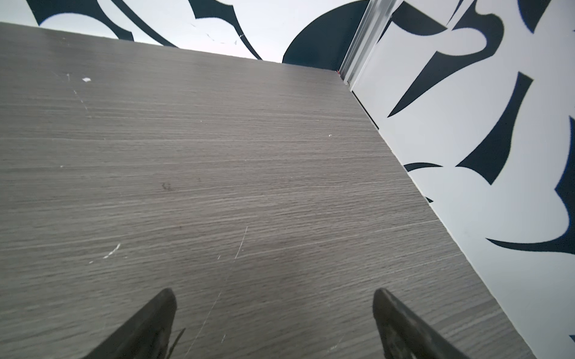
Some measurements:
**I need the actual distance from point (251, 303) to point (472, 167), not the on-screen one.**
Approximately 13.0 inches

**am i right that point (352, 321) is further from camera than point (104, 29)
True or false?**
False

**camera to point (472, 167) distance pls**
Approximately 11.4 inches

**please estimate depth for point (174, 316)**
Approximately 2.9 inches

